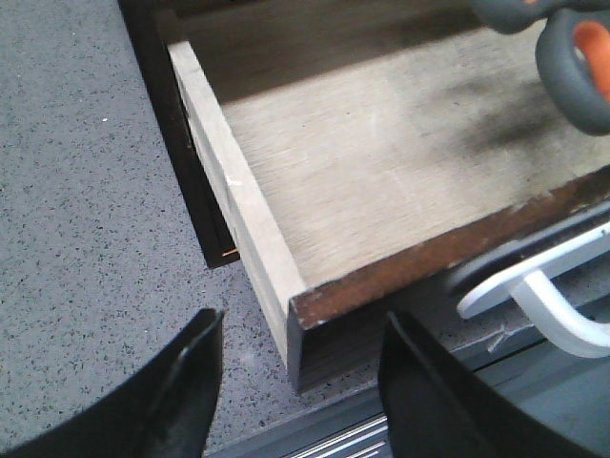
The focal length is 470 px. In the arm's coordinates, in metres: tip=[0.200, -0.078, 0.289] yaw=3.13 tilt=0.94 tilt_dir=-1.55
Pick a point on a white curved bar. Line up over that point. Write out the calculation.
White curved bar: at (544, 285)
Where the gripper would land: (303, 345)
Gap right in the image ≈ 0.076 m
Gap up in the image ≈ 0.028 m
Image right, in the arm's axes = (cos(yaw), sin(yaw)) = (cos(3.13), sin(3.13)) = (-1.000, 0.012)
Image up, in the arm's axes = (-sin(yaw), cos(yaw)) = (-0.012, -1.000)
Move = gap right · image right + gap up · image up = 0.076 · (-1.000, 0.012) + 0.028 · (-0.012, -1.000) = (-0.076, -0.027) m
Target = tip + move = (0.200, -0.078) + (-0.076, -0.027) = (0.124, -0.105) m
Length of the move = √((-0.076)² + (-0.027)²) = 0.081 m
Already lined up (within 0.02 m)? 0.081 ≥ 0.02, so no
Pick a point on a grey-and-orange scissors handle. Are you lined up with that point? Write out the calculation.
Grey-and-orange scissors handle: at (571, 68)
Where the gripper would land: (303, 345)
Gap right in the image ≈ 0.092 m
Gap up in the image ≈ 0.098 m
Image right, in the arm's axes = (cos(yaw), sin(yaw)) = (cos(3.13), sin(3.13)) = (-1.000, 0.012)
Image up, in the arm's axes = (-sin(yaw), cos(yaw)) = (-0.012, -1.000)
Move = gap right · image right + gap up · image up = 0.092 · (-1.000, 0.012) + 0.098 · (-0.012, -1.000) = (-0.093, -0.097) m
Target = tip + move = (0.200, -0.078) + (-0.093, -0.097) = (0.107, -0.175) m
Length of the move = √((-0.093)² + (-0.097)²) = 0.134 m
Lined up (within 0.02 m)? 0.134 ≥ 0.02, so no
